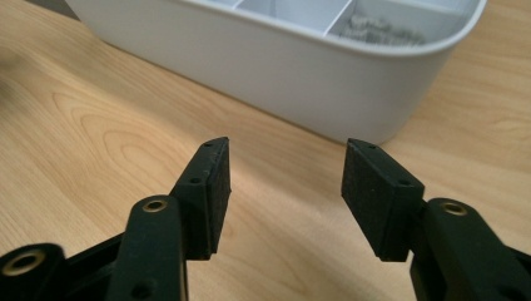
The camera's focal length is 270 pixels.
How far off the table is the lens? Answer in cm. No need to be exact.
around 15 centimetres
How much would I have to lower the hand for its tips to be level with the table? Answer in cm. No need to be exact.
around 5 centimetres
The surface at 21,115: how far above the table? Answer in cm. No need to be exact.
around 0 centimetres
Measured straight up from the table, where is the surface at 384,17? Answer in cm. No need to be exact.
around 4 centimetres
